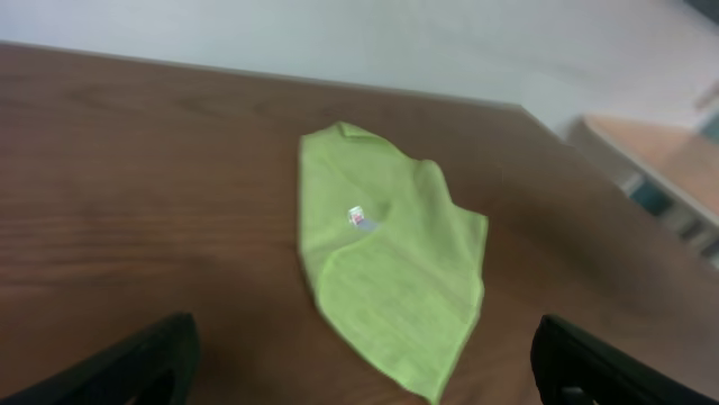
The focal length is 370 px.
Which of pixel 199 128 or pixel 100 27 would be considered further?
pixel 100 27

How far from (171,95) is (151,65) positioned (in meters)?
0.071

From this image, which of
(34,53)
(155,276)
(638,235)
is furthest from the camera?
(638,235)

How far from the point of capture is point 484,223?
1.708 feet

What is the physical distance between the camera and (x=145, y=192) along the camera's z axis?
33.7cm

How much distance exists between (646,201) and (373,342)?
3.487ft

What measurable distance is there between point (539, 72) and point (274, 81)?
68.7cm

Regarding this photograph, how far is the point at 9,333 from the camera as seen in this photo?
0.737 ft

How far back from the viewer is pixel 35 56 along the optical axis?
412 mm

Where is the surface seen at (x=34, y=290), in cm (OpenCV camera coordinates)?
(-22.3, 6.0, 24.5)

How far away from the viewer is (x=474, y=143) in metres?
0.718

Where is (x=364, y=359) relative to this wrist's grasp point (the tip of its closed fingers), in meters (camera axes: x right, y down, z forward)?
(0.003, 0.096, 0.208)

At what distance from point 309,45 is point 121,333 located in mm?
520

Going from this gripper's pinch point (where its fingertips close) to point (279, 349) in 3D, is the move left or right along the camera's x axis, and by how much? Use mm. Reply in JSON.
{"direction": "left", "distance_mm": 63}

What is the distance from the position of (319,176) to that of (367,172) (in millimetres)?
77

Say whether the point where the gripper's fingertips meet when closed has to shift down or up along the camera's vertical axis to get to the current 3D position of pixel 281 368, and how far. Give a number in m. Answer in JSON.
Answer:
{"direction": "down", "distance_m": 0.090}

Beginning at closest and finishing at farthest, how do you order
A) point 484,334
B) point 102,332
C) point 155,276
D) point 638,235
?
point 102,332, point 155,276, point 484,334, point 638,235

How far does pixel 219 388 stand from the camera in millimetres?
247

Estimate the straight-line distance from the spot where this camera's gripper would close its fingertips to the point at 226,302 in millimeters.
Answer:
230

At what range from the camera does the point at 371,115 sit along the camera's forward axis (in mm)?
633

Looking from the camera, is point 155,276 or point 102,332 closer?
point 102,332

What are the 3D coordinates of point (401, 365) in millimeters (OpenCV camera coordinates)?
(34, 139, 312)

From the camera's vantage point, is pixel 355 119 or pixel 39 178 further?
pixel 355 119

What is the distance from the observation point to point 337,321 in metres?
0.318

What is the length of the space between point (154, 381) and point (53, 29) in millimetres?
567

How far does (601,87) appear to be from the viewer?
3.491 ft

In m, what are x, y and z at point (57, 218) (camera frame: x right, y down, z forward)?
(-0.242, 0.013, 0.287)
